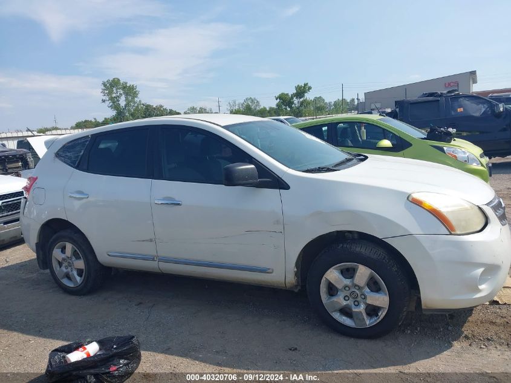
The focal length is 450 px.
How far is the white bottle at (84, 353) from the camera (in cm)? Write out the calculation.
Endpoints: (65, 359), (99, 346)
Physical size ≈ 27.1 cm
Size in the image = √((99 - 65)² + (359 - 346)²) = 36 px
Distance from the camera = focal length · physical size / size in the image = 450 · 27.1 / 36 = 338.8 cm
